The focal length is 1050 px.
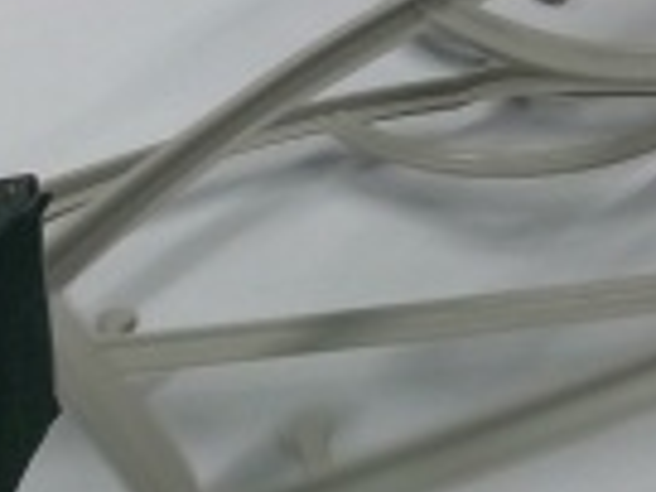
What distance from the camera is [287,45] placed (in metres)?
0.358

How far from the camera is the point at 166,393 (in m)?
0.262

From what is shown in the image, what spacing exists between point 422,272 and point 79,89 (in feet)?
0.460

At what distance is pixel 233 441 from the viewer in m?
0.252

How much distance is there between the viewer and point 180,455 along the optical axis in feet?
0.815

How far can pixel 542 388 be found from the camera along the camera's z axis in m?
0.256

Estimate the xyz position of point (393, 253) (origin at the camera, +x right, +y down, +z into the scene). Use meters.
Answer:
(0.018, 0.002, 0.288)

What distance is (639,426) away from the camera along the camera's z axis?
0.809ft

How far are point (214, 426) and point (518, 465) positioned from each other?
0.236ft

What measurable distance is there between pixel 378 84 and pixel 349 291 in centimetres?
8.6

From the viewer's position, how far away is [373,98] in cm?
30.9

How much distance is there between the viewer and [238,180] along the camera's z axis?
313mm

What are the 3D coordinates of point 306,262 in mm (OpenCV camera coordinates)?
(-6, 4, 289)

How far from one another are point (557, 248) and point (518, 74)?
0.058 m

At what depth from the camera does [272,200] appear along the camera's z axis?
30.6 centimetres

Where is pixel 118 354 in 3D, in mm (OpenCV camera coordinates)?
(-53, 27, 267)

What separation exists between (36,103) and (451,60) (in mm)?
138

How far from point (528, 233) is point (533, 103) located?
0.054 metres
